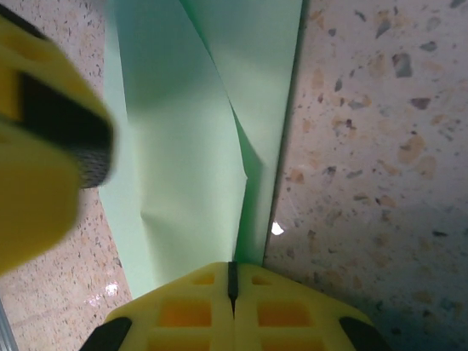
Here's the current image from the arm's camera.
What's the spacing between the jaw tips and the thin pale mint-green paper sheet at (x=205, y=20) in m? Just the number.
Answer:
0.074
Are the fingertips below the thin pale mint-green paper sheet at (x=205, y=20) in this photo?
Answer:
yes
